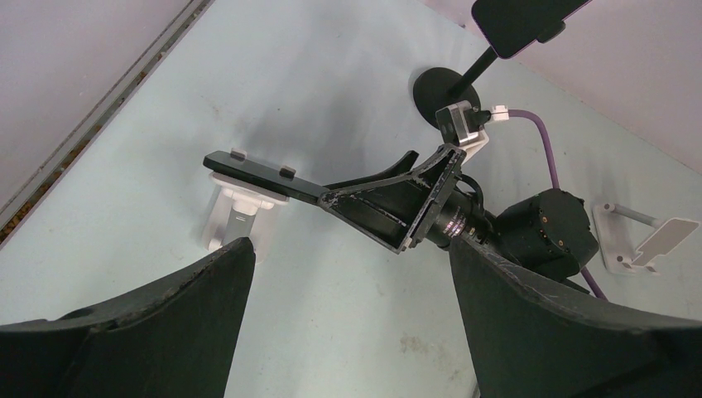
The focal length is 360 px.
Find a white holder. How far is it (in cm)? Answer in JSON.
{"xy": [627, 261], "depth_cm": 52.2}
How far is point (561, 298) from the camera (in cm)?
8.0
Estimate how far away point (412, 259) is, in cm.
43.9
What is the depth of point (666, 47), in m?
0.567
